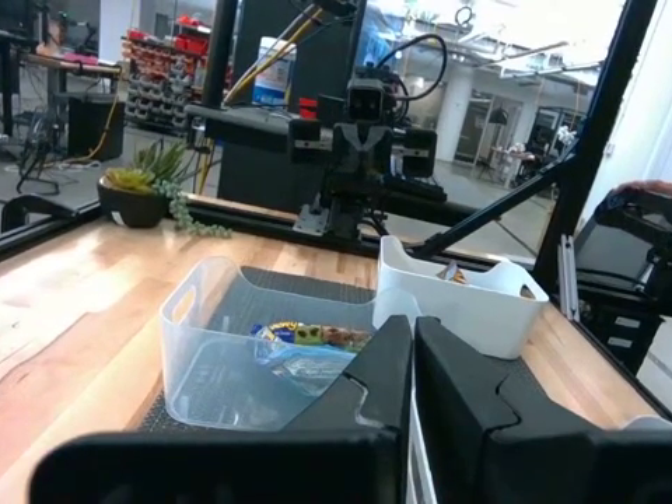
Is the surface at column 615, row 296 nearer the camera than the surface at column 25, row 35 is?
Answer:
yep
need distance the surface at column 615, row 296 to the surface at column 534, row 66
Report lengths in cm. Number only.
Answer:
351.8
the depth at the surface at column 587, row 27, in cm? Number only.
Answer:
359.5
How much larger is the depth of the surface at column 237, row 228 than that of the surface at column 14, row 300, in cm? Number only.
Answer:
34.9
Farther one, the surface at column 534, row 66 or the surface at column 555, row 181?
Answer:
surface at column 534, row 66
